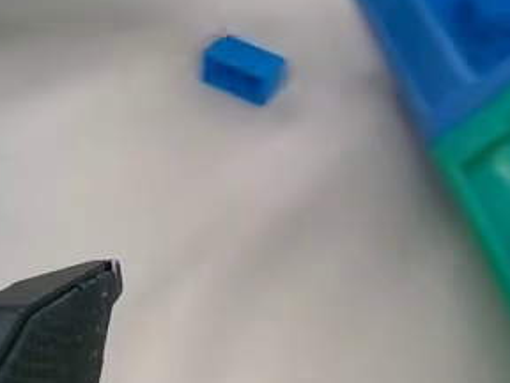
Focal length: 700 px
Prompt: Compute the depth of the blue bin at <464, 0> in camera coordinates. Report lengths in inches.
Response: 13.0

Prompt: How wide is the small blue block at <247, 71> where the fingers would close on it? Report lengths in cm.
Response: 2.2

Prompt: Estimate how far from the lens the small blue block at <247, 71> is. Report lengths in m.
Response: 0.289

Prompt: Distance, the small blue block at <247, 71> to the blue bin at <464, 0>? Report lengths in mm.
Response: 115

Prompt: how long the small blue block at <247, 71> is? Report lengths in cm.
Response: 3.4

